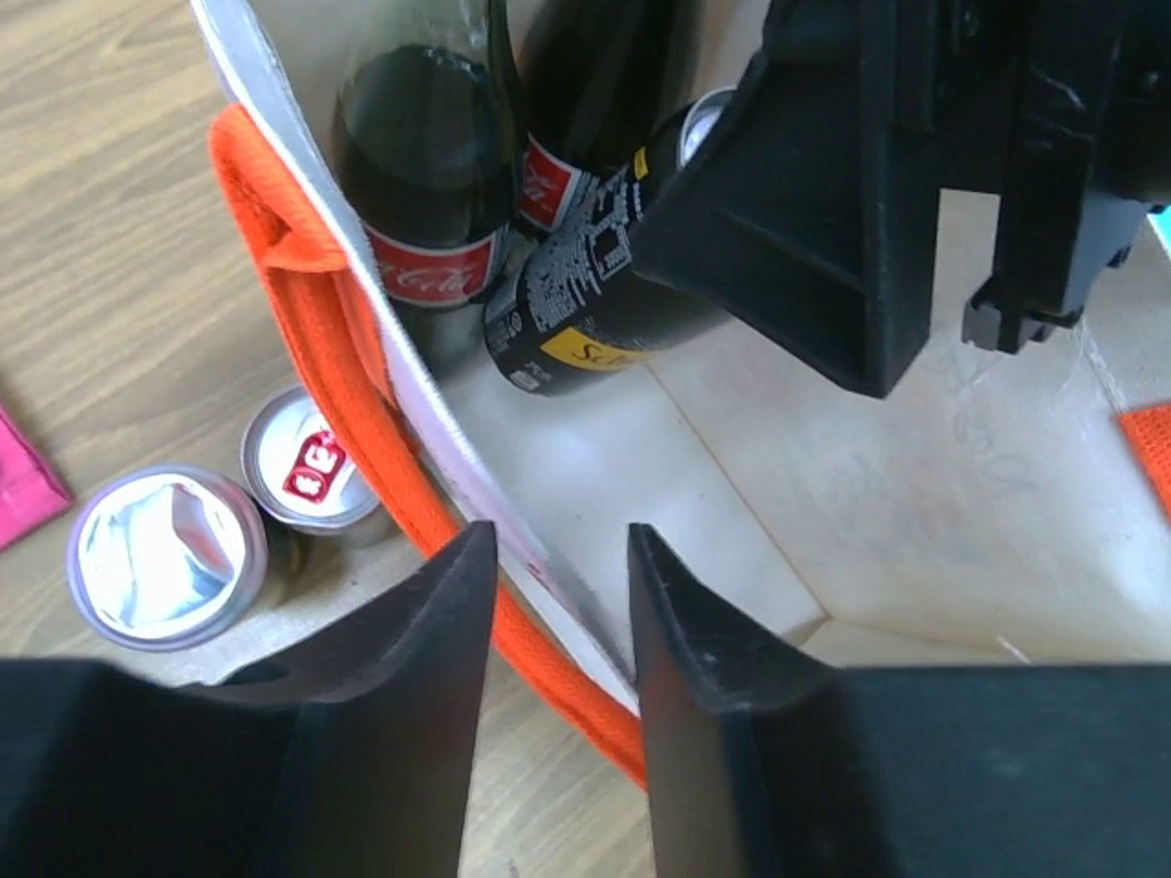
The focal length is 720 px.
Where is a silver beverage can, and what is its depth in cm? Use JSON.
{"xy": [172, 556], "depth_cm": 21.3}
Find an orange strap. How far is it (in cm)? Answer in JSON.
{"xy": [315, 293], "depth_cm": 15.7}
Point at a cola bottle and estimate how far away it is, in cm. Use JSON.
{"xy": [429, 128], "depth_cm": 18.7}
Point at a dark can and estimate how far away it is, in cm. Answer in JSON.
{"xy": [575, 319], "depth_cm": 24.0}
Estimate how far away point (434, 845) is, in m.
0.084
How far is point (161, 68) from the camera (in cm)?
38.6
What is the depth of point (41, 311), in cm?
35.1
